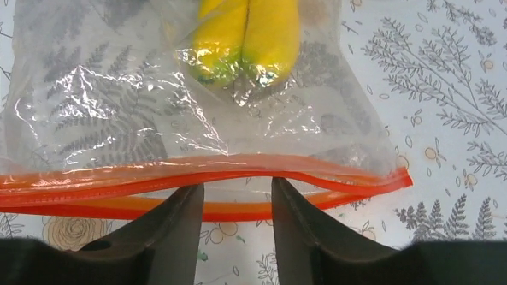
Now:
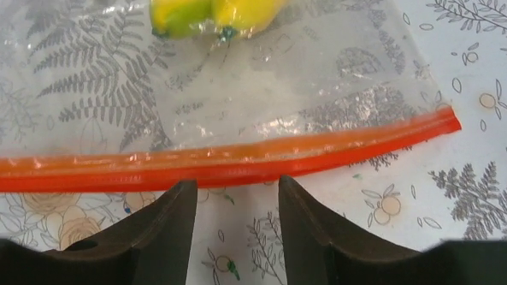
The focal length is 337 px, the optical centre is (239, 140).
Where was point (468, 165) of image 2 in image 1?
[421, 203]
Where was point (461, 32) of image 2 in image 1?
[408, 101]
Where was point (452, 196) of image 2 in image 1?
[412, 228]
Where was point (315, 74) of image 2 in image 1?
[304, 133]
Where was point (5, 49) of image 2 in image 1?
[25, 108]
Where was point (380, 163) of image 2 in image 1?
[358, 205]
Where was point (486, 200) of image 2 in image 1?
[435, 230]
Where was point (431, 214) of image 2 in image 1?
[397, 243]
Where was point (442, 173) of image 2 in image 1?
[403, 210]
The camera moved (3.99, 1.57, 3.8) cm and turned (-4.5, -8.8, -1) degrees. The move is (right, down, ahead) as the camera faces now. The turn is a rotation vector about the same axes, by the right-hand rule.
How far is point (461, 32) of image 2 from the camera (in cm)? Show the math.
In image 1: (408, 101)
Lens distortion: small
With the camera's turn undone = (408, 101) rotated by (4.5, 8.8, 1) degrees = (483, 72)
Shift in y = 72 - 32 = 40 px
Pixels from centre = 72 - 140 = -68 px
Depth = (focal length · move down - pixels from centre · move ahead) / shift = (337 · 1.57 - (-68) · 3.8) / 40 = (529.09 - (-258.4)) / 40 = 787.49 / 40 = 19.7 cm
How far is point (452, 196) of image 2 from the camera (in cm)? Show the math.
In image 1: (412, 228)
Lens distortion: small
With the camera's turn undone = (412, 228) rotated by (4.5, 8.8, 1) degrees = (478, 211)
Shift in x = 478 - 452 = 26 px
Pixels from centre = 478 - 239 = 239 px
Depth = (focal length · move right - pixels from centre · move ahead) / shift = (337 · 3.99 - 239 · 3.8) / 26 = (1344.63 - 908.2) / 26 = 436.43 / 26 = 16.8 cm
